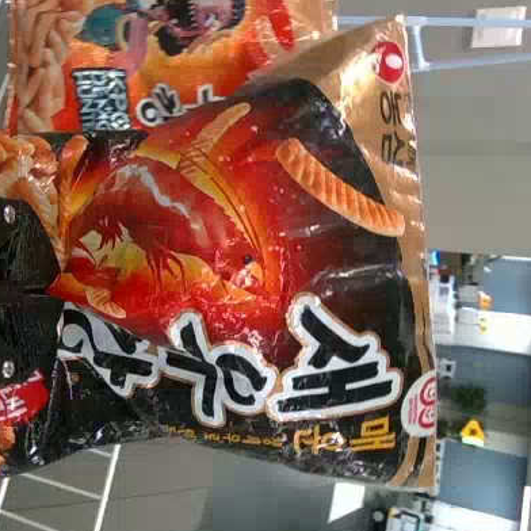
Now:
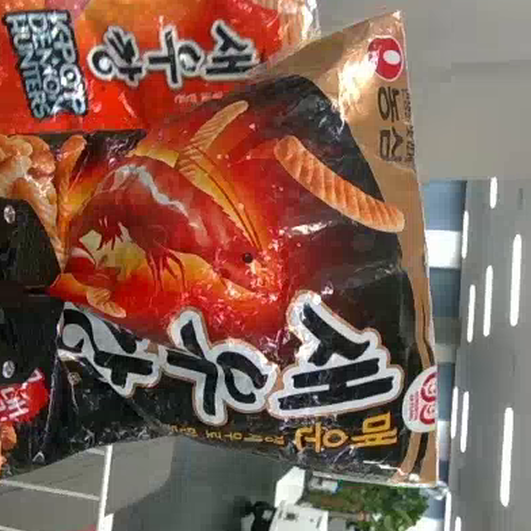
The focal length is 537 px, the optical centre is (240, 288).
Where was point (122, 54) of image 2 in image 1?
[166, 106]
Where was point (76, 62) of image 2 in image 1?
[126, 111]
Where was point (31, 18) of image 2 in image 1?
[94, 74]
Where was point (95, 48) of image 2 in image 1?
[144, 100]
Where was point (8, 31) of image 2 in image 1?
[74, 84]
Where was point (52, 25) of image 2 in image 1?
[110, 80]
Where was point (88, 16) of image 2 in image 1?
[141, 74]
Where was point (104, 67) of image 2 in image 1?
[150, 115]
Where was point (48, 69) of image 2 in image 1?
[102, 115]
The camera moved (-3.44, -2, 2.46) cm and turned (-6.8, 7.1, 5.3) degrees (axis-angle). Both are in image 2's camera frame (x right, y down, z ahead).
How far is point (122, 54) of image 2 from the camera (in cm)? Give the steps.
Match in image 1: (166, 106)
Lens distortion: small
With the camera's turn undone = (166, 106) rotated by (6.8, -7.1, -5.3) degrees = (70, 37)
Shift in x = 70 − 122 = -52 px
Pixels from centre = 70 − 240 = -170 px
Depth = (focal length × move right − pixels from centre × move ahead) ÷ shift = (537 × (-3.44) − (-170) × 2.46) ÷ (-52) = (-1847.28 − (-418.2)) ÷ (-52) = -1429.08 ÷ (-52) = 27.5 cm
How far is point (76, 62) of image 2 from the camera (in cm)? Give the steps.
Match in image 1: (126, 111)
Lens distortion: small
With the camera's turn undone = (126, 111) rotated by (6.8, -7.1, -5.3) degrees = (26, 44)
Shift in x = 26 − 76 = -50 px
Pixels from centre = 26 − 240 = -214 px
Depth = (focal length × move right − pixels from centre × move ahead) ÷ shift = (537 × (-3.44) − (-214) × 2.46) ÷ (-50) = (-1847.28 − (-526.44)) ÷ (-50) = -1320.84 ÷ (-50) = 26.4 cm
